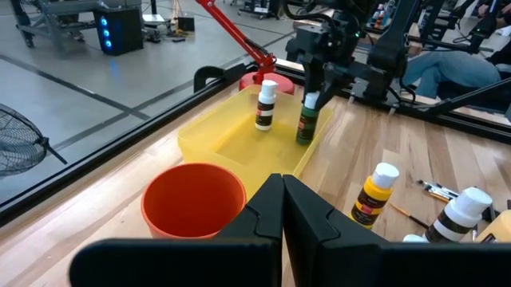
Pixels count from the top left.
forward gap from the fingertips along the gripper's pointing direction to the yellow bottle at (x=496, y=234)	92mm
Hand cam up/down from the tool axis for the yellow bottle at (x=496, y=234)	down
the yellow bottle at (x=496, y=234) lateral side relative to the gripper	right
tool tip to the yellow tray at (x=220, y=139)	393mm
